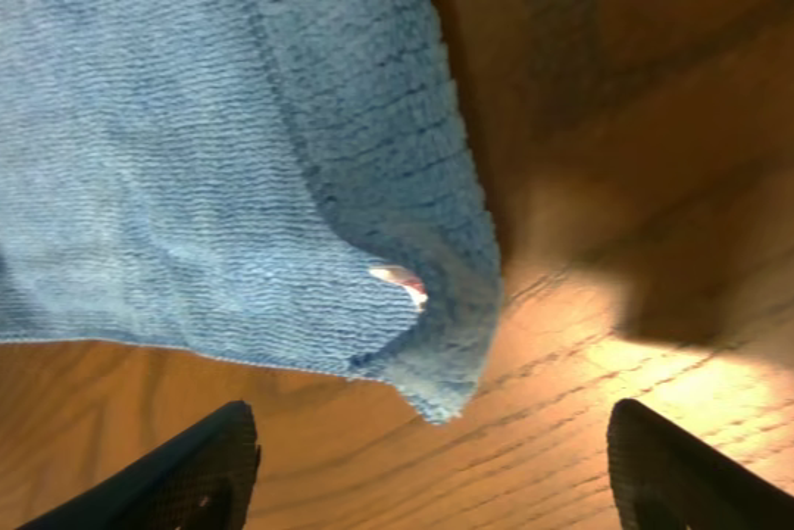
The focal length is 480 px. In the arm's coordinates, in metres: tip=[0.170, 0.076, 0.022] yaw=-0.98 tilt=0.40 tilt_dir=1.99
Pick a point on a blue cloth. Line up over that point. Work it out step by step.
Blue cloth: at (216, 156)
Where the gripper would land: (463, 376)
Offset right in the image ~ -0.080 m
Offset up in the image ~ 0.046 m
Image right, in the arm's axes = (cos(yaw), sin(yaw)) = (cos(-0.98), sin(-0.98)) = (0.557, -0.830)
Image up, in the arm's axes = (-sin(yaw), cos(yaw)) = (0.830, 0.557)
Move = offset right * image right + offset up * image up = -0.080 * (0.557, -0.830) + 0.046 * (0.830, 0.557) = (-0.006, 0.092) m
Goal = tip + move = (0.170, 0.076) + (-0.006, 0.092) = (0.164, 0.168) m
Distance to move = sqrt((-0.006)**2 + 0.092**2) = 0.092 m
Lined up before the move (within 0.02 m)? 0.092 >= 0.02, so no
